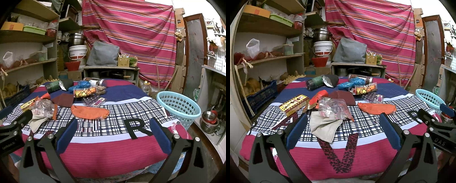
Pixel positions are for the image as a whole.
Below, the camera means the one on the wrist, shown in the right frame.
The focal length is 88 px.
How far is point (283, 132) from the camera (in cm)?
6.0
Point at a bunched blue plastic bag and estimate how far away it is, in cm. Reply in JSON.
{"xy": [351, 83], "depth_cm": 41.7}
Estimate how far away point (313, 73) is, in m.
1.023
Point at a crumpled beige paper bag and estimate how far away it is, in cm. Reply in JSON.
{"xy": [323, 128], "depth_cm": 19.6}
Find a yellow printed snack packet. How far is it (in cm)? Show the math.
Position in the image: (364, 88)
Edges: (350, 91), (377, 87)
Size in the image = sqrt((377 - 350)^2 + (91 - 87)^2) = 27 px
True size: about 11.7 cm
Depth = focal length * true size / size in the image = 88 * 11.7 / 27 = 38.1 cm
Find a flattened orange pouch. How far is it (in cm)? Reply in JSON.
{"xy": [377, 108], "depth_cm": 28.1}
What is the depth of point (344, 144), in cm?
16.5
